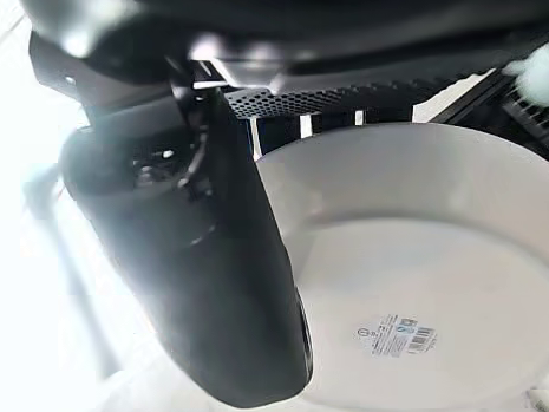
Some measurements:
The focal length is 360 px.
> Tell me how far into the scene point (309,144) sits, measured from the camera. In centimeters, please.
Approx. 13.3 centimeters
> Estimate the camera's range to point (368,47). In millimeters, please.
Approx. 51 millimeters
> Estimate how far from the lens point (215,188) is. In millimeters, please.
Approx. 63 millimeters
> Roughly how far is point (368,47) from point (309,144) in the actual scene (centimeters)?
Approx. 8.2 centimeters
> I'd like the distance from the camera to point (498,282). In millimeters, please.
Approx. 134 millimeters
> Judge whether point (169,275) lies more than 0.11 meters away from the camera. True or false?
False
